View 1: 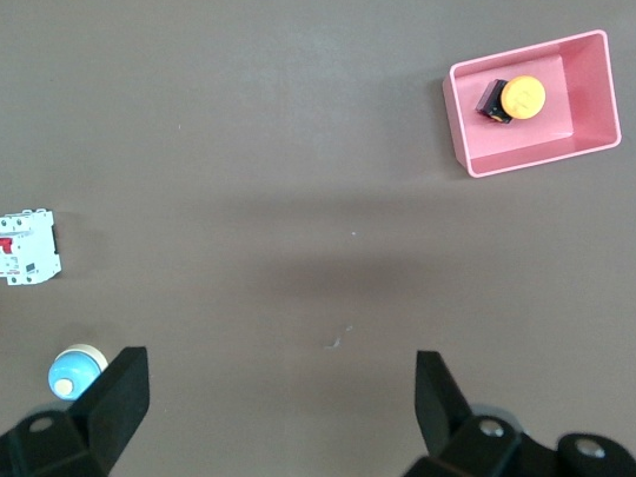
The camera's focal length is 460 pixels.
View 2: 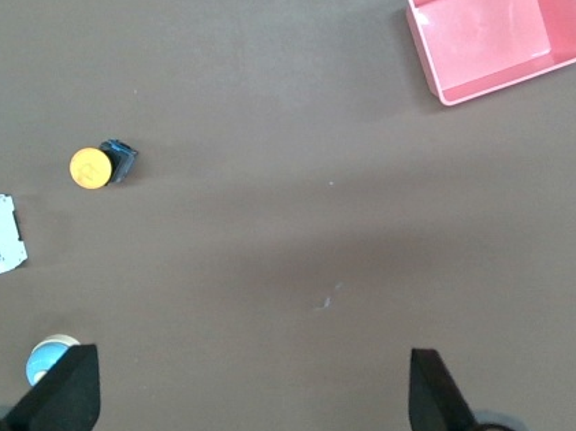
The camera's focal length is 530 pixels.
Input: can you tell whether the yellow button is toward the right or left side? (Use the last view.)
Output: left
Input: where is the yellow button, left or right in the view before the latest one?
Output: right
